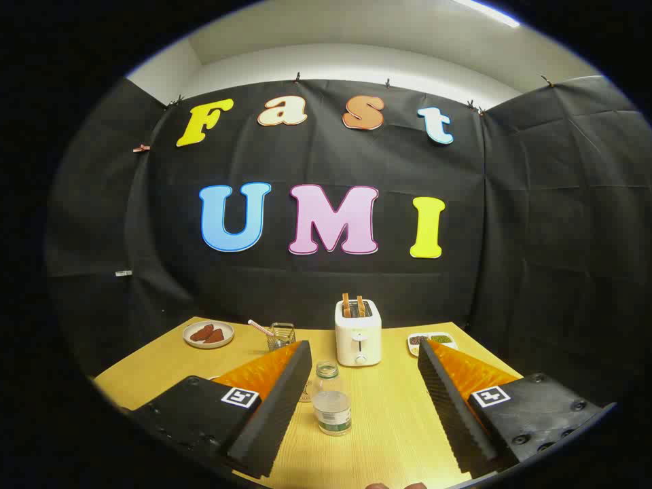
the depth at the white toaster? approximately 51.3 cm
